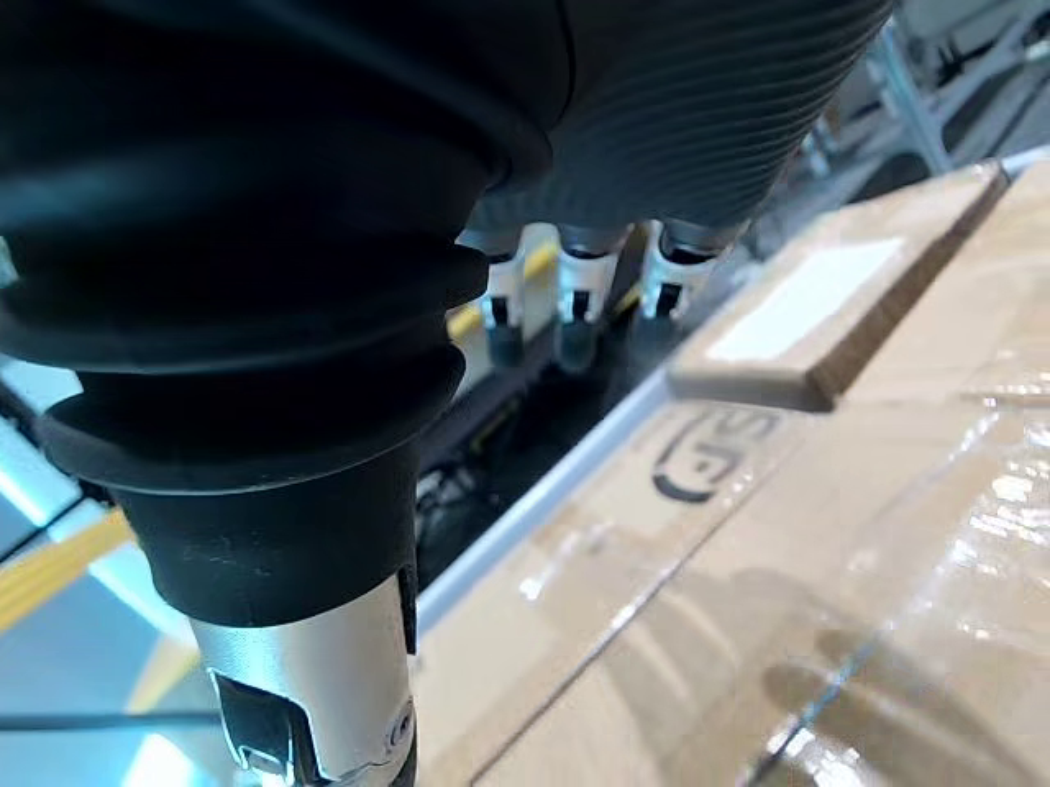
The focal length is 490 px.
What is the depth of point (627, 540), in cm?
29.5
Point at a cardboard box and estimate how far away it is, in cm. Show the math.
Position in the image: (789, 345)
Edge pixels: (733, 399), (978, 166)
Apparent span = sqrt((978 - 733)^2 + (399 - 166)^2) = 338 px
Physical span ≈ 25.2 cm
Distance from the camera = focal length * physical span / apparent span = 490 * 25.2 / 338 = 36.5 cm
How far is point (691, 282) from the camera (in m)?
0.140
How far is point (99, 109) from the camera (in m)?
0.038
